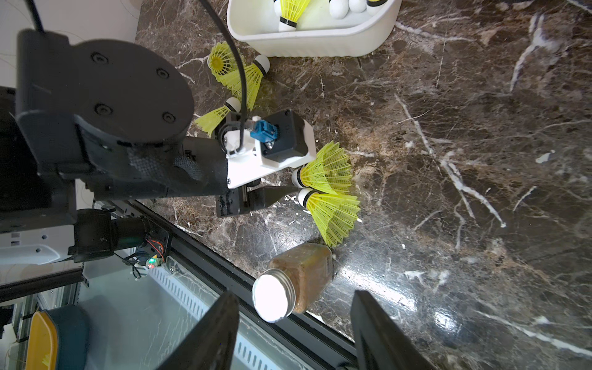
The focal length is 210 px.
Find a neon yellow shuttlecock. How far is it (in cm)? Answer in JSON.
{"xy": [334, 210], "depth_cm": 25.7}
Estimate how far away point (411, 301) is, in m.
0.239
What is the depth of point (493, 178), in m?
0.211
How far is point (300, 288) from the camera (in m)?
0.210
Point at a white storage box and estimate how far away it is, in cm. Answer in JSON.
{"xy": [352, 36], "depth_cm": 22.9}
